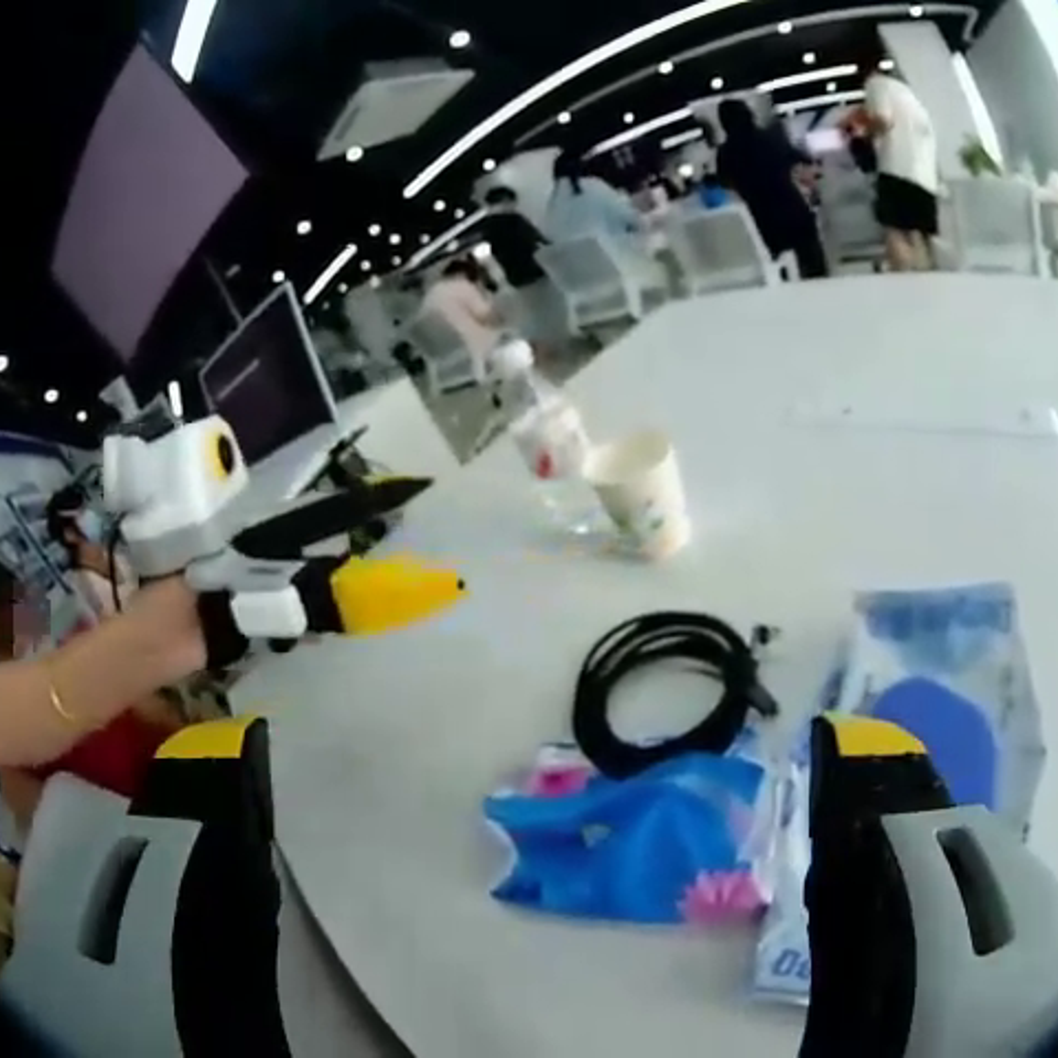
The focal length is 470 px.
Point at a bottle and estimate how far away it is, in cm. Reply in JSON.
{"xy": [543, 419], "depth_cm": 36.0}
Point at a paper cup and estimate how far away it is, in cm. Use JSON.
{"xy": [642, 497], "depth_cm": 30.9}
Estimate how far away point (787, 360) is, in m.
0.51
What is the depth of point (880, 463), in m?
0.30
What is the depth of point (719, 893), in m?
0.13
